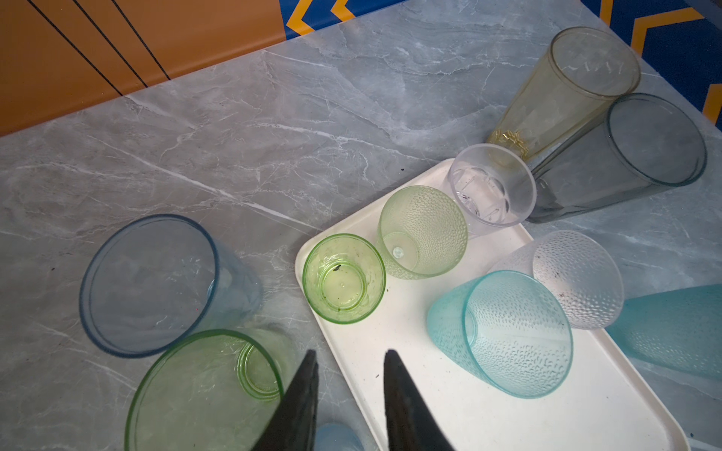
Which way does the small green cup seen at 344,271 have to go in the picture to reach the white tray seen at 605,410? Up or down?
down

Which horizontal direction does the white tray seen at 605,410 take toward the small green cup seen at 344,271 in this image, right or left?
left

